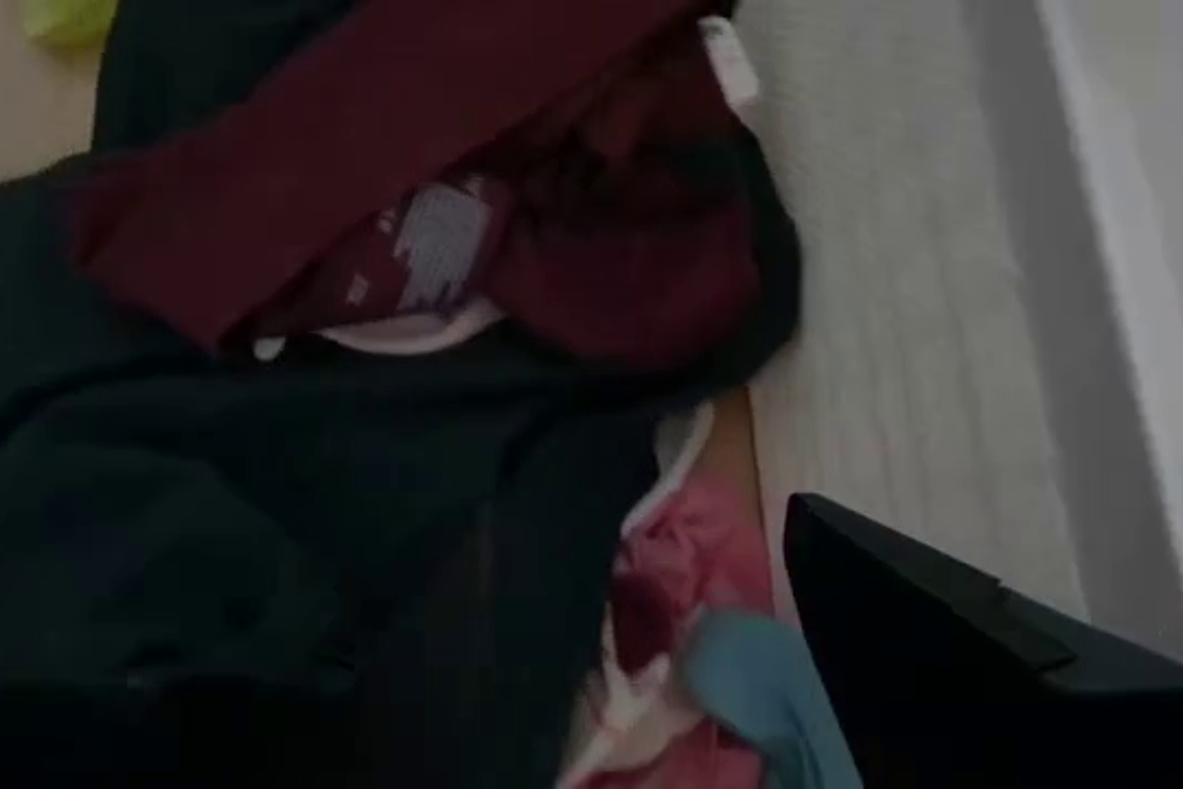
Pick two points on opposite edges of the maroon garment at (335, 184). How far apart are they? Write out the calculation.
Real size: about 19.7 cm
Edge pixels: (86, 184), (693, 184)
Size in the image = 693 - 86 = 607 px
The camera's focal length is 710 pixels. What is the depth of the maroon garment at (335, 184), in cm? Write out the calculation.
Depth = focal length * real size / size in the image = 710 * 19.7 / 607 = 23.0 cm
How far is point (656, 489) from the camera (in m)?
0.301
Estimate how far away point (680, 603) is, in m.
0.291
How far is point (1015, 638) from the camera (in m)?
0.063
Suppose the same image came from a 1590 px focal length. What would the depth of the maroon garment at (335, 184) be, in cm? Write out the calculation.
Depth = focal length * real size / size in the image = 1590 * 19.7 / 607 = 51.6 cm
